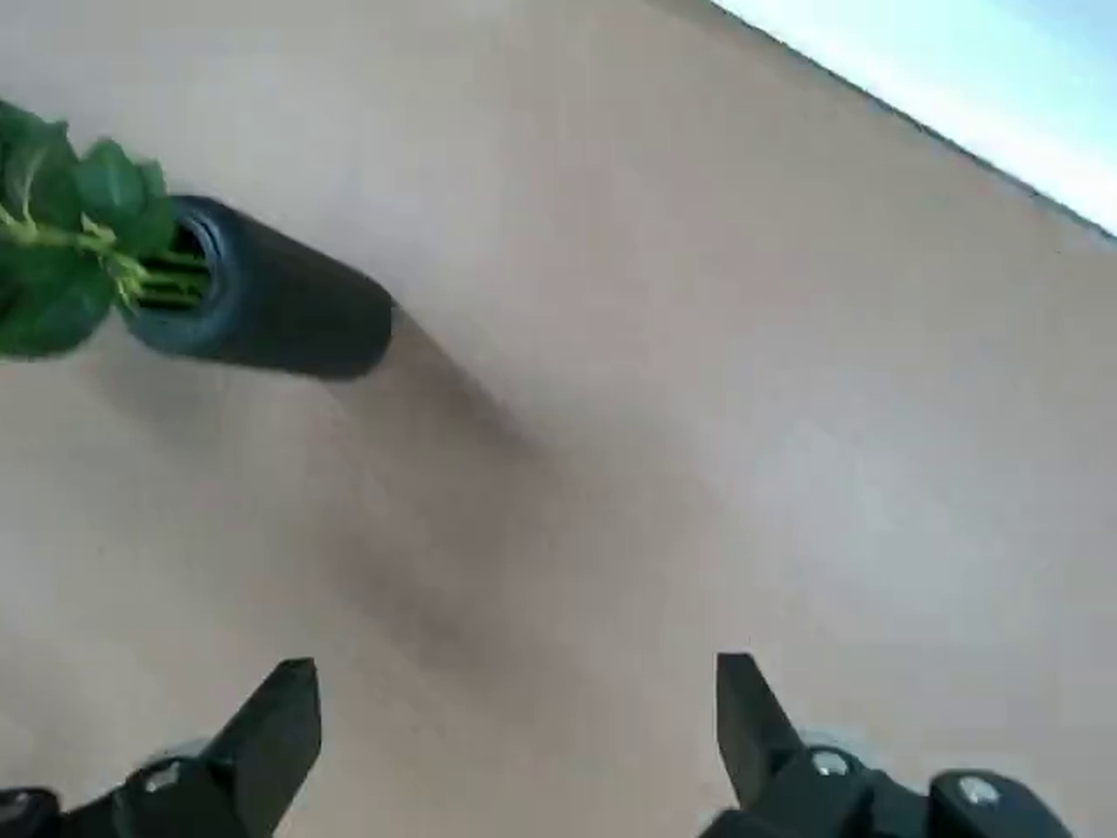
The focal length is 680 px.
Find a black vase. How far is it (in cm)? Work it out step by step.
Pixel: (285, 306)
Edge pixels: (240, 364), (295, 241)
Apparent size = sqrt((295 - 240)^2 + (364 - 241)^2) = 135 px
Real size: about 8.7 cm
Depth = focal length * real size / apparent size = 680 * 8.7 / 135 = 43.8 cm
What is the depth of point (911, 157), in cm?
47.9
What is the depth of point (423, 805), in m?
0.543
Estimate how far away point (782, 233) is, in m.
0.496
